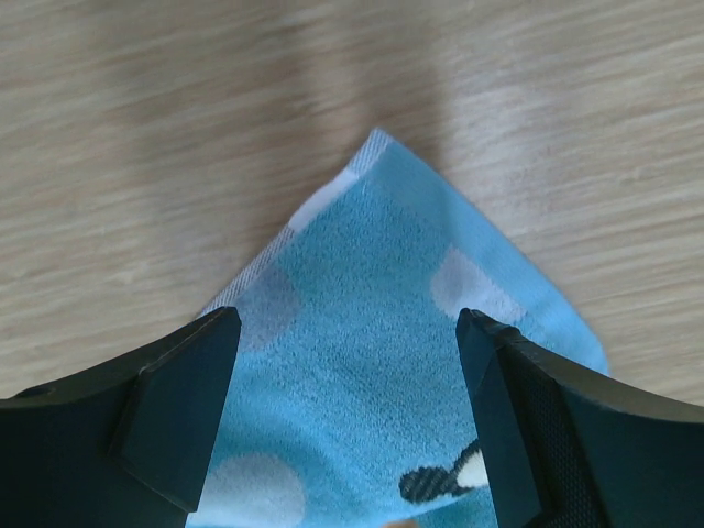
distance from camera to the spot at pixel [246, 125] (mm): 129
distance camera to the spot at pixel [656, 75] (mm): 124
the spot at pixel [376, 110] → the spot at pixel [575, 279] length (mm): 95
line length the spot at pixel [109, 373] to the spot at pixel [40, 262] (mm): 93
